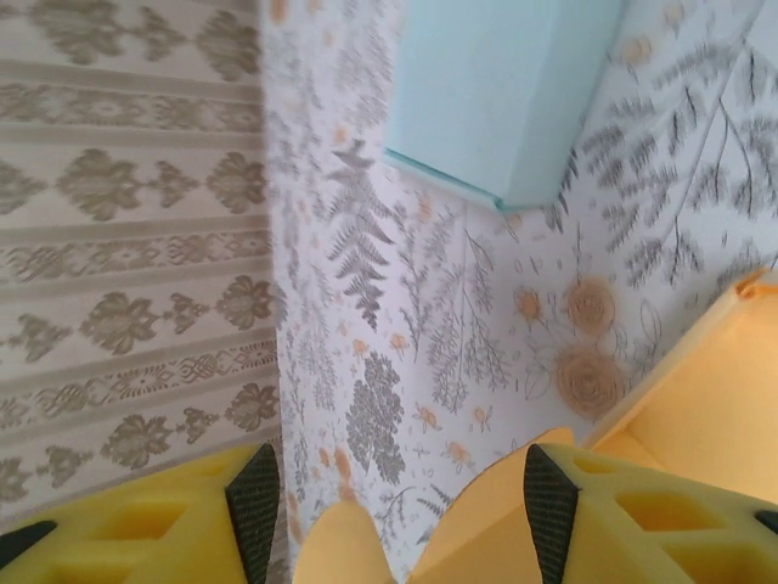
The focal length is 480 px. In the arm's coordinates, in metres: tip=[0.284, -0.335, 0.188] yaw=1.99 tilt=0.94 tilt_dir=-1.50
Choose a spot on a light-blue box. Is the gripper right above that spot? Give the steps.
Light-blue box: at (499, 76)
Going straight down, the gripper lands at: (687, 342)
Gap right in the image ≈ -0.086 m
Gap up in the image ≈ 0.109 m
Image right, in the arm's axes = (cos(yaw), sin(yaw)) = (cos(1.99), sin(1.99)) = (-0.407, 0.913)
Image up, in the arm's axes = (-sin(yaw), cos(yaw)) = (-0.913, -0.407)
Move = gap right × image right + gap up × image up = -0.086 × (-0.407, 0.913) + 0.109 × (-0.913, -0.407) = (-0.065, -0.123) m
Target = tip + move = (0.284, -0.335) + (-0.065, -0.123) = (0.219, -0.458) m
Distance to move = √((-0.065)² + (-0.123)²) = 0.139 m
Lined up (within 0.02 m)? 0.139 ≥ 0.02, so no
